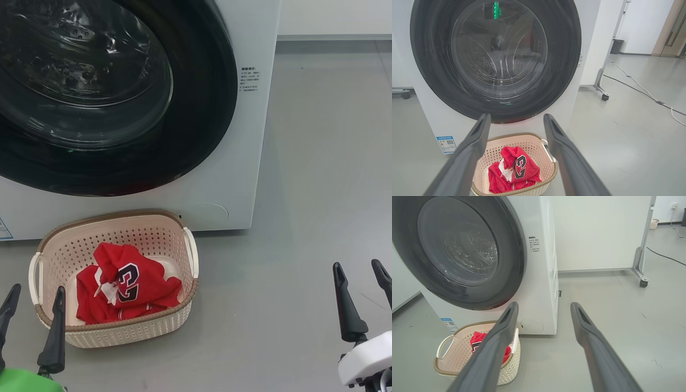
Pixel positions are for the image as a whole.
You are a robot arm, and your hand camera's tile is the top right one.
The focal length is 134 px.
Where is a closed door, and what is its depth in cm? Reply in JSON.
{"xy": [563, 54], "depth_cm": 39.0}
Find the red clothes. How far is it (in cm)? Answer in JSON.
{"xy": [508, 177], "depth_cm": 45.9}
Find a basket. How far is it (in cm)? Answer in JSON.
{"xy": [514, 136], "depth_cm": 55.2}
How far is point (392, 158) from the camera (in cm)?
59.0
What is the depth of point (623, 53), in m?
2.907
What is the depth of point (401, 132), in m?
0.732
